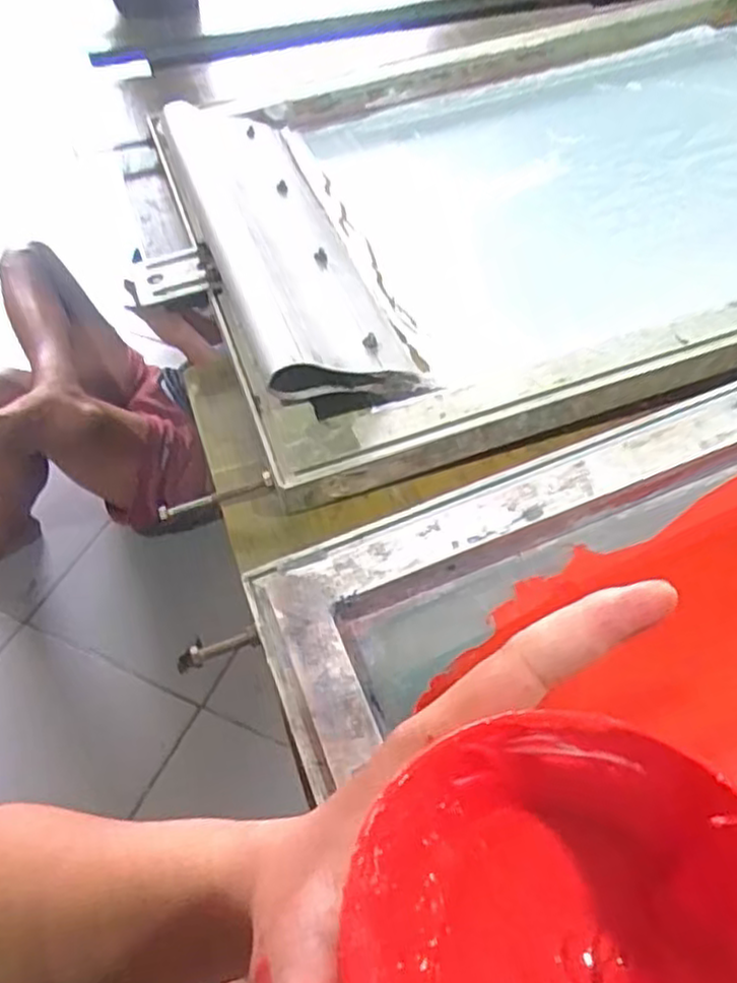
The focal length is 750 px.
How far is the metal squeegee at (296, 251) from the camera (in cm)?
54.4
